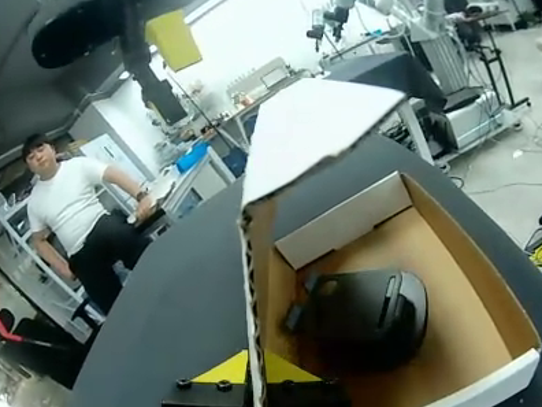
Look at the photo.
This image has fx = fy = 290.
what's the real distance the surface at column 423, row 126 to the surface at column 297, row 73 9.3 feet
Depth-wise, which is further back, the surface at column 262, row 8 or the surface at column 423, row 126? the surface at column 262, row 8
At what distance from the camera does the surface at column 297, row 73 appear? 12.9 feet
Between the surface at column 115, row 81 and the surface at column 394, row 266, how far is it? 16.9 feet
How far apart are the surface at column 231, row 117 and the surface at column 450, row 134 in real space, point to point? 10.9 feet
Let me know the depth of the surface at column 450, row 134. 4.4 feet
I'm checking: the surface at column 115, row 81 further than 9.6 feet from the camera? yes
